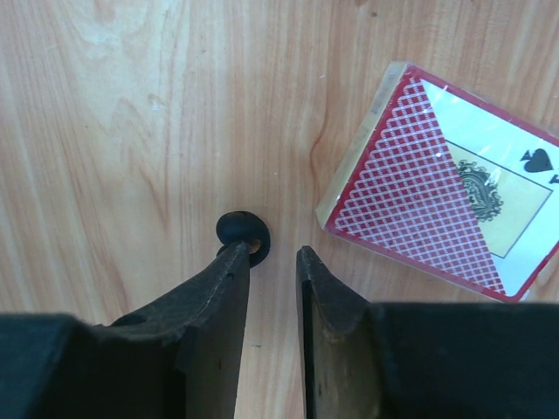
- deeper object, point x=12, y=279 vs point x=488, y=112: point x=12, y=279
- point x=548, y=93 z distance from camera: 0.143 m
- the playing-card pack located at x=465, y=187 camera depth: 0.135 m
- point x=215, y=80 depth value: 0.139 m
